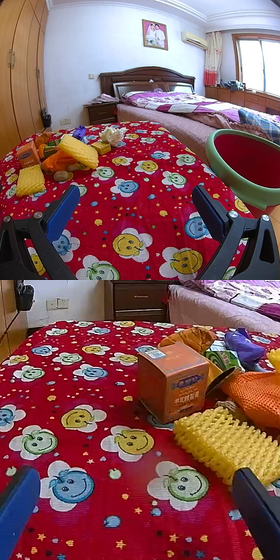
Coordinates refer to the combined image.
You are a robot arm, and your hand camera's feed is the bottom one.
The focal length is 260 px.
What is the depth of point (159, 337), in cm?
40.1
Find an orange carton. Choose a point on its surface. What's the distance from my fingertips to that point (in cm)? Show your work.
Where the fingertips would meet: at (137, 464), depth ≈ 13.1 cm
Orange carton: at (172, 389), depth ≈ 19.7 cm
Ahead = object depth - fingertip depth = 19.7 - 13.1 = 6.6 cm
Right of the fingertips ≈ 2.7 cm
Down from the fingertips ≈ -4.1 cm
Distance = √(ahead² + right² + down²) = √(6.6² + 2.7² + (-4.1)²) = 8.2 cm
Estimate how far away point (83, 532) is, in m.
0.128
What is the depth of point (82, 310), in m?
1.982
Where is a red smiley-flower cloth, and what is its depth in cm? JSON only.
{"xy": [94, 389], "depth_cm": 26.1}
